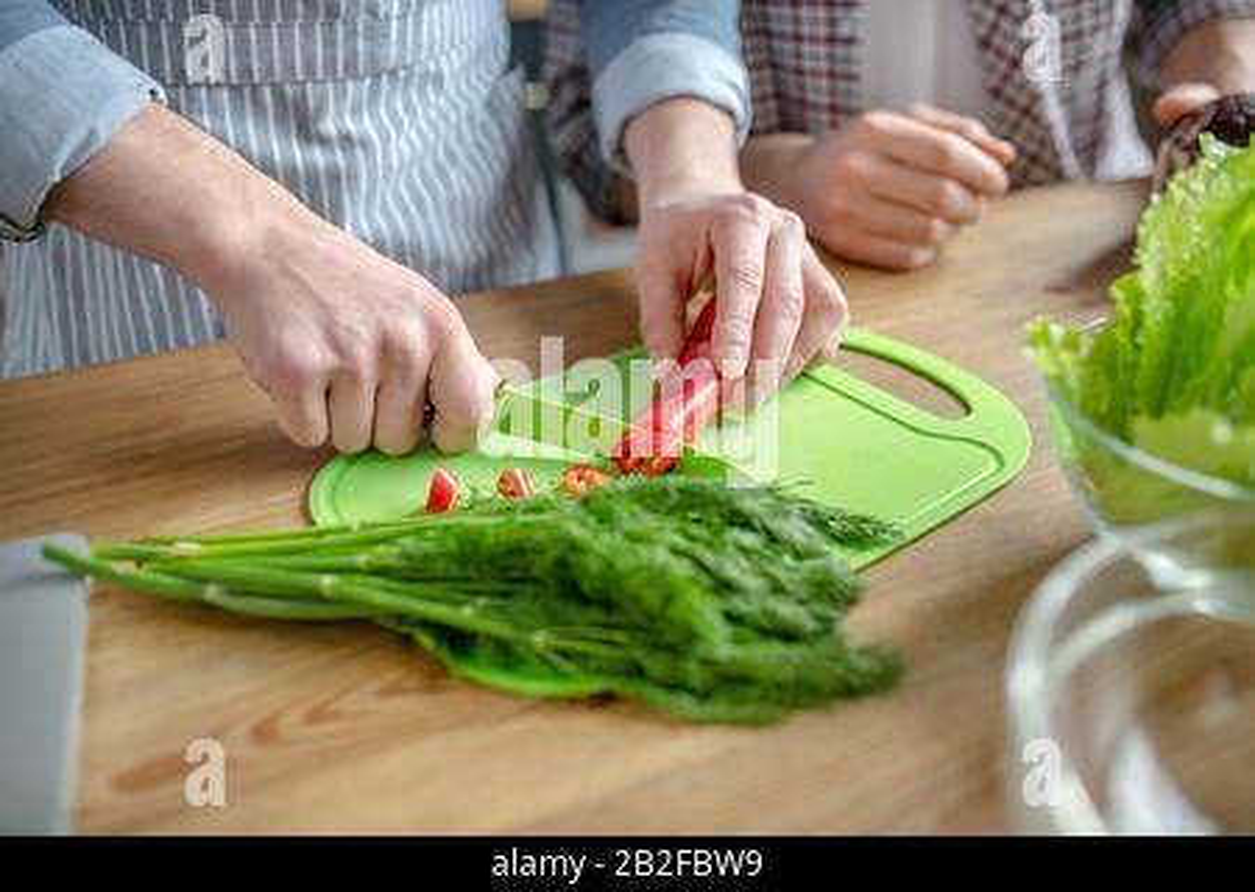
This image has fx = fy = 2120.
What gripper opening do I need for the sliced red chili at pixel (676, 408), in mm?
26mm
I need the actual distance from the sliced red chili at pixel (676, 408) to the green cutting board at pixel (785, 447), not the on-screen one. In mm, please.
52mm
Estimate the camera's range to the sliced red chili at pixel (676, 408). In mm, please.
942mm
